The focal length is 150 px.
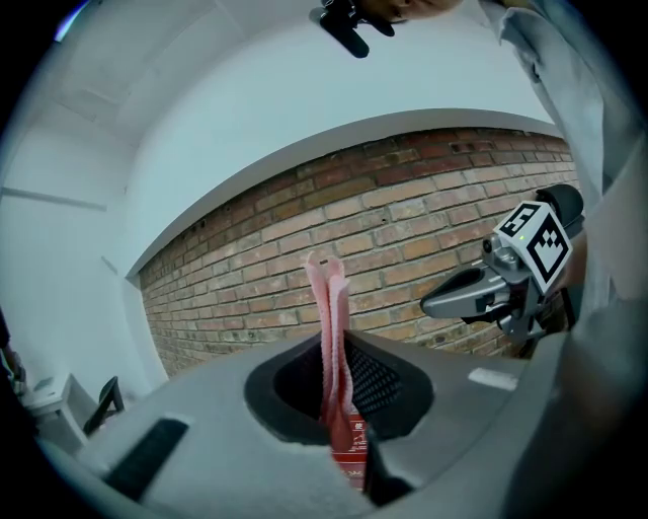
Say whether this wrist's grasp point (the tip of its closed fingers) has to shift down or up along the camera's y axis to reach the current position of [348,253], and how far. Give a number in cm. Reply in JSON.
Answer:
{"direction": "up", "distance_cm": 6.5}

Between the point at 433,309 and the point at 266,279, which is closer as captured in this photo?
the point at 433,309

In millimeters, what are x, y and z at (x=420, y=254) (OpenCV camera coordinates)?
(271, -8, 409)

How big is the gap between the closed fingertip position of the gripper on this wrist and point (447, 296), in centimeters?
14.3

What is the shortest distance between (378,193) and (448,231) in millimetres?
246

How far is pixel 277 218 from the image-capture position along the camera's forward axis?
20.14 inches

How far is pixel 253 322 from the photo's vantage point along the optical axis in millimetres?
531

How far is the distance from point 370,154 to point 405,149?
123 millimetres

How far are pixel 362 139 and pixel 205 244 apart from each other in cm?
77.1

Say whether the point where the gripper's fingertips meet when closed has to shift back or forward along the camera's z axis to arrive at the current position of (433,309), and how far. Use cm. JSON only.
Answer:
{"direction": "forward", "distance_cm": 5.3}

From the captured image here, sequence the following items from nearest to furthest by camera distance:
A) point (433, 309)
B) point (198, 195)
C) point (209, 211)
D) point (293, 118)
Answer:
point (433, 309) < point (293, 118) < point (198, 195) < point (209, 211)

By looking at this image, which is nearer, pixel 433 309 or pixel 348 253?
pixel 433 309

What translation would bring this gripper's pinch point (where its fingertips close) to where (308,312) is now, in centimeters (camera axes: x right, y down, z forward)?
(-7.2, 12.7, 37.2)

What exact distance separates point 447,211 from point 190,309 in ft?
3.938

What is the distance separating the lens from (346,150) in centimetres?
45.9

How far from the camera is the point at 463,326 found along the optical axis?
14.59 inches

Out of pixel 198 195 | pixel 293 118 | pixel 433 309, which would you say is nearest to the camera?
pixel 433 309

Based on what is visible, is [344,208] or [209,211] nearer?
[344,208]

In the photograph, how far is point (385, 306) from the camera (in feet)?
1.416

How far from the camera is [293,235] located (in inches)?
19.58

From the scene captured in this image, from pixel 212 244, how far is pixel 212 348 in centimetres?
51.8

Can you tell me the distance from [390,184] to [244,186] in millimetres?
487

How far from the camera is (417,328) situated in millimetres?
405

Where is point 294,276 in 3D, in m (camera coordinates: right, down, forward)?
(-0.111, 0.061, 0.494)

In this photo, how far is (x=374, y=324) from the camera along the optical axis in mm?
434

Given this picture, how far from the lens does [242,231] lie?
547 millimetres

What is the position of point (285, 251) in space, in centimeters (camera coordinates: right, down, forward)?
(-14.5, -1.9, 50.3)
